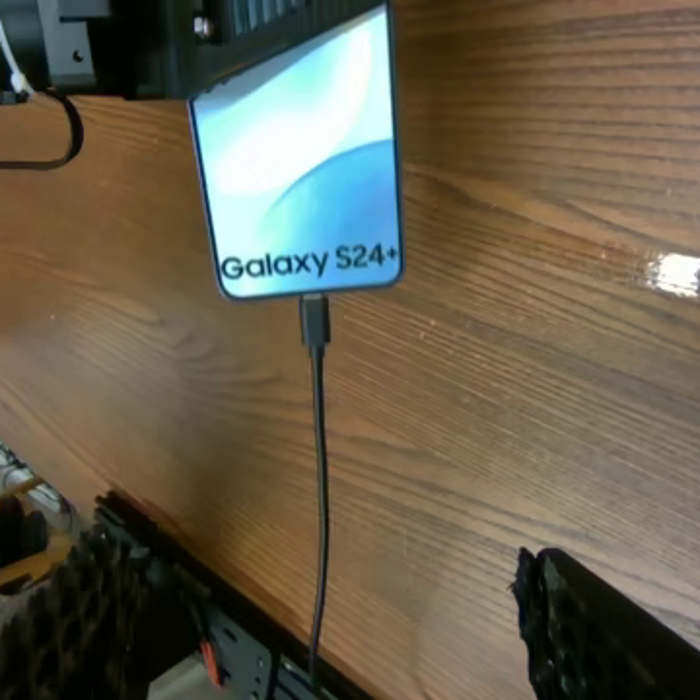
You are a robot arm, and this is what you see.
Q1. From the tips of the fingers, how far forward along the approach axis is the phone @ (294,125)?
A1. About 0.167 m.

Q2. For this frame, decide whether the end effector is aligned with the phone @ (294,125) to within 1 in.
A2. Nope.

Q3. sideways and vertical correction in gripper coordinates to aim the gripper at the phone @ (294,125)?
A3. 0.017 m to the left and 0.049 m up.

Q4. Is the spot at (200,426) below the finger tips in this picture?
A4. Nope.

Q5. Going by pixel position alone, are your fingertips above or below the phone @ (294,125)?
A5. Below.

